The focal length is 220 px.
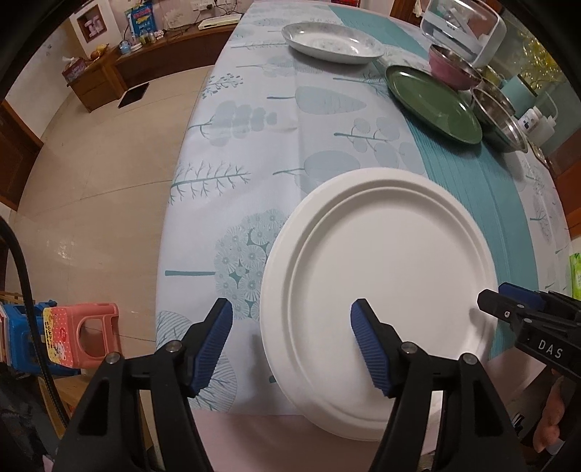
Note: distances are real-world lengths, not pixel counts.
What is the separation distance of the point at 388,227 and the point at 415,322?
84 mm

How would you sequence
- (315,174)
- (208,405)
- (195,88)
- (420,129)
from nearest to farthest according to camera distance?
(208,405) → (315,174) → (420,129) → (195,88)

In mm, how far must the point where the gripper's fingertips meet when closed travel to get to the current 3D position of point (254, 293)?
38

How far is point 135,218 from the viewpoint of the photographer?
0.949 metres

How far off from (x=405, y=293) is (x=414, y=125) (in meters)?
0.210

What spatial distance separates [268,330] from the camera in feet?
0.437

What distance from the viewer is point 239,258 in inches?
6.50

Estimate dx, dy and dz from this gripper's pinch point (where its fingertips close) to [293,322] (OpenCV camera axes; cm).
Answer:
(0.3, 1.6, 1.3)

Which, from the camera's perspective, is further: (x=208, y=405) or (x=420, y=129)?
(x=420, y=129)

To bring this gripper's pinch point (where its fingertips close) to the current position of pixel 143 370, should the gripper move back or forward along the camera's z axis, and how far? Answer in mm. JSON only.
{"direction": "back", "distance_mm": 68}

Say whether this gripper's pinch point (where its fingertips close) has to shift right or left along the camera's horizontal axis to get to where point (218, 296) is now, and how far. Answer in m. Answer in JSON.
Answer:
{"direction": "left", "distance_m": 0.052}

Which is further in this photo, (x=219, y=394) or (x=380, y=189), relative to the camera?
(x=380, y=189)

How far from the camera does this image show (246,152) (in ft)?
0.631

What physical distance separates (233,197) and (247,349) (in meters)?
0.120

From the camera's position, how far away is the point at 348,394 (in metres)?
0.138

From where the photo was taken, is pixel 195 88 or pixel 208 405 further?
pixel 195 88

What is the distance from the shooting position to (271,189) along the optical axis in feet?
0.597

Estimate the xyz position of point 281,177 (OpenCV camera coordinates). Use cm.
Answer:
(-0.6, -5.9, 18.6)

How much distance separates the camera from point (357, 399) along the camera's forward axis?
13.6cm

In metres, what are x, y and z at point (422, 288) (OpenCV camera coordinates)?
(0.112, 0.036, 0.163)

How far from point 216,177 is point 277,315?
0.421ft

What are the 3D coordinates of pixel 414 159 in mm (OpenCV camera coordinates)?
(136, -95, 202)

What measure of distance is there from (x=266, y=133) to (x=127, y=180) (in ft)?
4.108

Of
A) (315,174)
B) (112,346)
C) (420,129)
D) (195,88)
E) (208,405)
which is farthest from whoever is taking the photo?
(195,88)

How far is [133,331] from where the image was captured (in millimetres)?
809

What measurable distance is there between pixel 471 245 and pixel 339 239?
0.137 m

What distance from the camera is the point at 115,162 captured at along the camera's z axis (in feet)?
3.415
